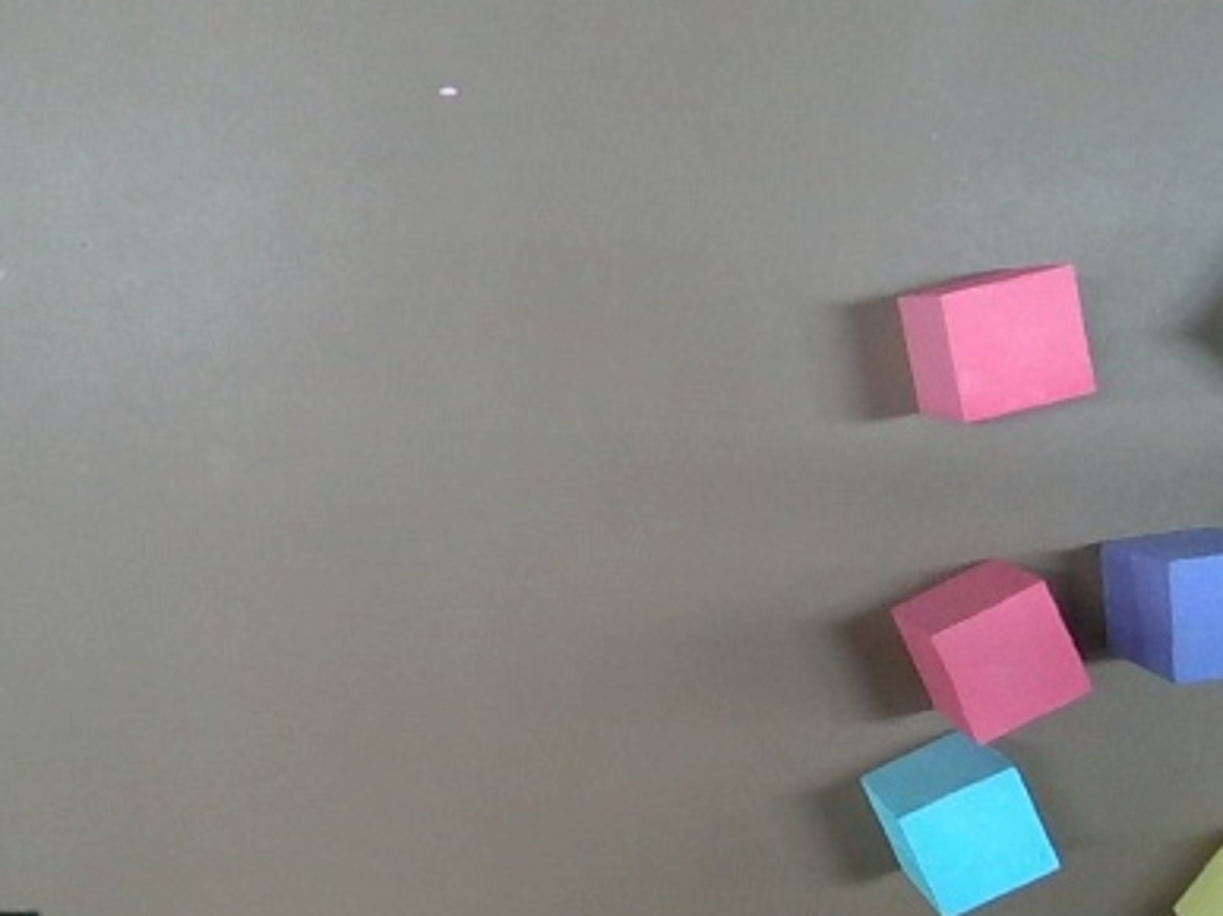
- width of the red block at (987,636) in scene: 67 millimeters.
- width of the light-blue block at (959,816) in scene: 69 millimeters.
